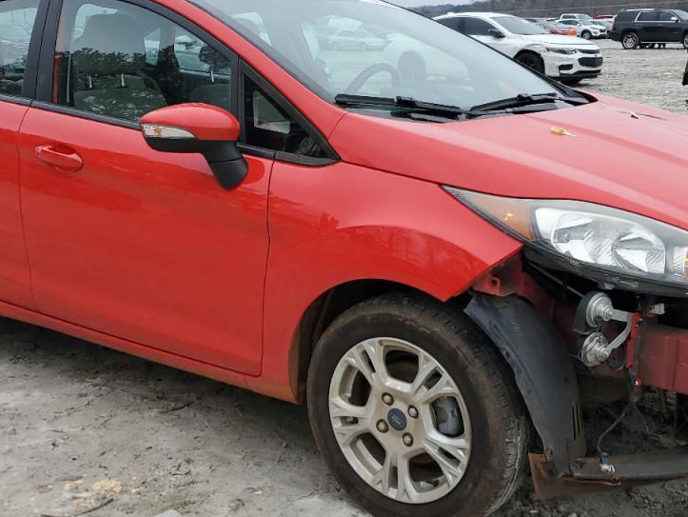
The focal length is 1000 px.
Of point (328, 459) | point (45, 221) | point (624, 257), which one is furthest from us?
point (45, 221)

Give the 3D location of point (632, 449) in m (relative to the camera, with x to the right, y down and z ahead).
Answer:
(0.91, 0.60, 3.18)

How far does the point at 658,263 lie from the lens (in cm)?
276

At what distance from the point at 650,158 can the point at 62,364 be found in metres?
2.76

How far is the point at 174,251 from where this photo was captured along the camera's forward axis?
3.49 m

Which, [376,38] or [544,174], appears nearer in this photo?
[544,174]

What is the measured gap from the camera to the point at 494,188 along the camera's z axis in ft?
9.48

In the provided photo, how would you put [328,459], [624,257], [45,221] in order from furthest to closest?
[45,221] > [328,459] > [624,257]

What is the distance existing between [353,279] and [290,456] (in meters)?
0.94

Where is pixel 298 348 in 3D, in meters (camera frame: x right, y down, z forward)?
(-0.15, 0.30, 3.31)

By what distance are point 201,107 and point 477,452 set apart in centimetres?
137

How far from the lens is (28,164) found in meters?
3.90

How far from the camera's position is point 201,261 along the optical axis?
11.3ft

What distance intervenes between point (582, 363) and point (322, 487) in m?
1.07

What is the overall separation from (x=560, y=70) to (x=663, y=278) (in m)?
17.7

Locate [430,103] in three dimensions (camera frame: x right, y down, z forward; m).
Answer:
(0.30, -0.54, 3.51)

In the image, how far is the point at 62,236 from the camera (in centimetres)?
385

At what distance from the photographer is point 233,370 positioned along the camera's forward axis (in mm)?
3512

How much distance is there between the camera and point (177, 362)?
3.69m

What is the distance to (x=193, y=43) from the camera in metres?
3.55

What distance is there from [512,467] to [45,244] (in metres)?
2.06

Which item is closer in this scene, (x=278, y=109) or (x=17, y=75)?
(x=278, y=109)
